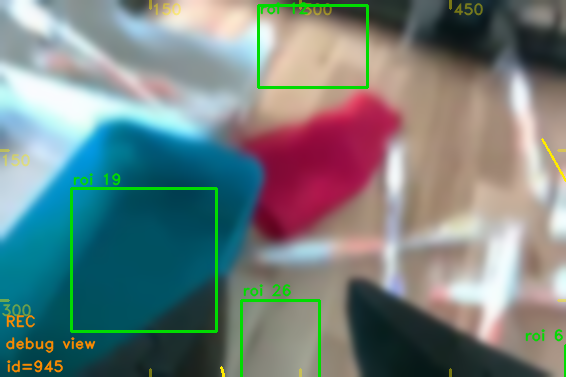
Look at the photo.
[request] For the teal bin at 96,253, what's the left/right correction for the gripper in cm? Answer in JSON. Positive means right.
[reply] {"right_cm": -12.7}
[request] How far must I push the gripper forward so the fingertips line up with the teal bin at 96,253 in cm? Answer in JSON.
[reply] {"answer_cm": 18.7}
